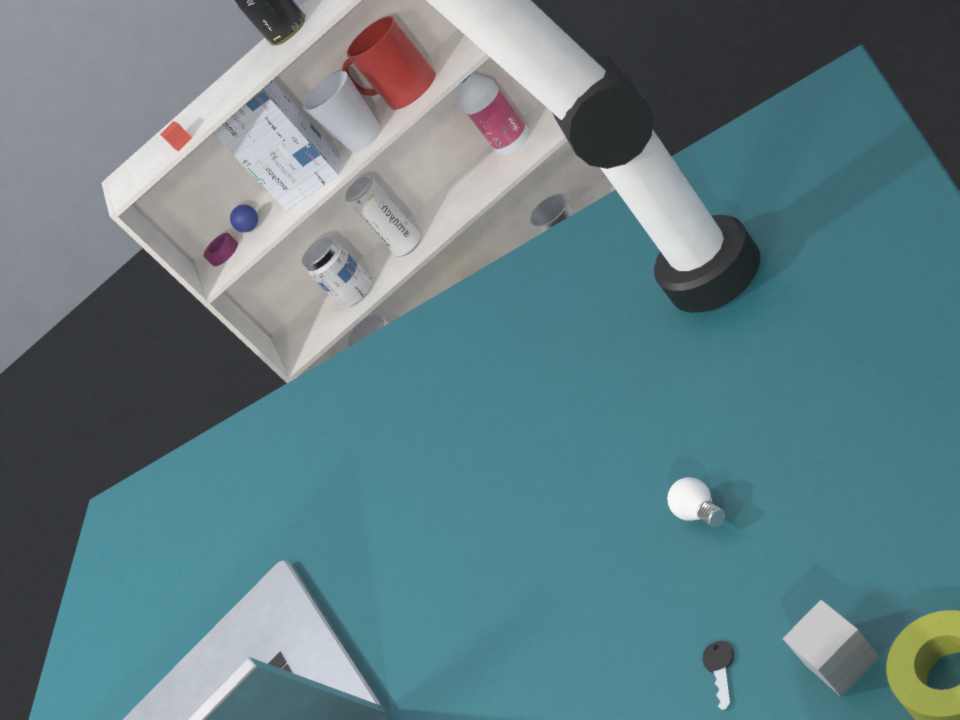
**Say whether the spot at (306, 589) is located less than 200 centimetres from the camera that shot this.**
Yes.

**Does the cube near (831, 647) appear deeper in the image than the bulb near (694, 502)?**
No.

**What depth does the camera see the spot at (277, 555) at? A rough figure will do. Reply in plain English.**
The camera is 111 centimetres from the spot at (277, 555).

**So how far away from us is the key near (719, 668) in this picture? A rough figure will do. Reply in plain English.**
About 75 centimetres from the camera.

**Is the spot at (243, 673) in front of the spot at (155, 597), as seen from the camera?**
Yes.

